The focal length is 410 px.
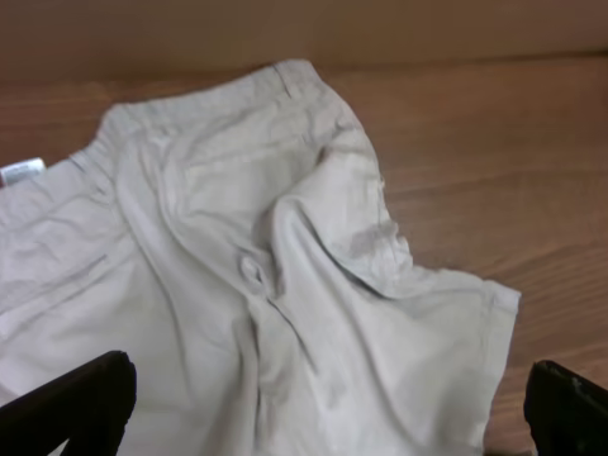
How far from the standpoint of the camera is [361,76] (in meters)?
0.493

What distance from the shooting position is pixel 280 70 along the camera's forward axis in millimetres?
472

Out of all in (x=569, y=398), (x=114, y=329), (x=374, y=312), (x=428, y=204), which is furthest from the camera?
(x=428, y=204)

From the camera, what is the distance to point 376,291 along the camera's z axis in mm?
441

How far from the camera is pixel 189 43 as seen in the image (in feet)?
1.334

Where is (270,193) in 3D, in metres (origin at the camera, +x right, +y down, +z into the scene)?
(-0.035, -0.038, 0.448)

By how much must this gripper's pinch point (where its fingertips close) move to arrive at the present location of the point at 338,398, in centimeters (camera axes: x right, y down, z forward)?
(3.0, 13.8, 31.8)

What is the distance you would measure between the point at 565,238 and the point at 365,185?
26.8 centimetres

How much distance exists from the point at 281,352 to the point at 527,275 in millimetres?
300

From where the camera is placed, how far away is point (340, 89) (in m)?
0.486

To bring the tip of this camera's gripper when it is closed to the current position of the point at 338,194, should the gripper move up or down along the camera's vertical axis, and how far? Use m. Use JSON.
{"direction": "up", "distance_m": 0.070}

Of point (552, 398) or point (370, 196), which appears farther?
point (370, 196)

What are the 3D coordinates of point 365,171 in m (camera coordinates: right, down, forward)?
(0.067, -0.061, 0.444)

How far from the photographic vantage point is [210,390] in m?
0.400

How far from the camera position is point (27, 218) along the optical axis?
0.391 meters

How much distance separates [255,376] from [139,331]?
0.389 ft

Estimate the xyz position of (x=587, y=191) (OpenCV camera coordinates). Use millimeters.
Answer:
(366, -47, 503)

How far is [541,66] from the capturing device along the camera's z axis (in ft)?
1.749

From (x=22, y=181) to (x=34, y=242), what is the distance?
61 mm

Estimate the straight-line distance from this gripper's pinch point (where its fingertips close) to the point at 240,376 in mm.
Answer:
337

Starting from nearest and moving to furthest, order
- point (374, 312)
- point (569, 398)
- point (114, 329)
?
point (569, 398) → point (114, 329) → point (374, 312)

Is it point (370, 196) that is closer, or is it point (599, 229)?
point (370, 196)

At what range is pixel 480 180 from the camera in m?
0.486

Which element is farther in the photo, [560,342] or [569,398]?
[560,342]

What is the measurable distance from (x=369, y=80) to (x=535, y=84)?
9.15 inches

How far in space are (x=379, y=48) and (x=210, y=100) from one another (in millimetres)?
198

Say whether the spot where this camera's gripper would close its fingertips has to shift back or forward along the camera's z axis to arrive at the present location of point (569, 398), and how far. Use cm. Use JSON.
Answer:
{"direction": "back", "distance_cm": 1.9}
